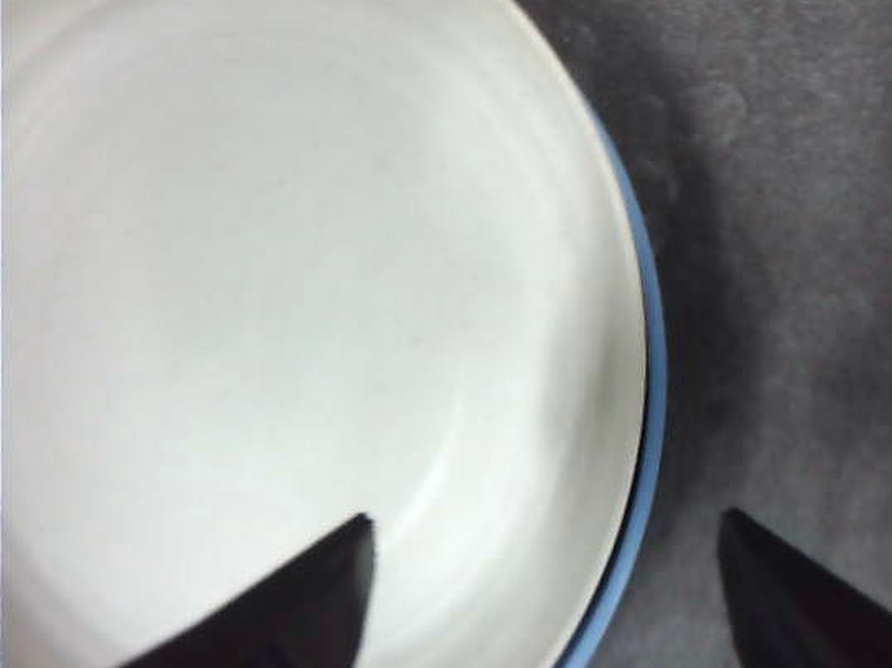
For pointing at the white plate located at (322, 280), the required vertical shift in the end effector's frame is up.
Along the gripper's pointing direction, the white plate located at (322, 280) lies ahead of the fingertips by 79 mm.
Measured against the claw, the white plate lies left.
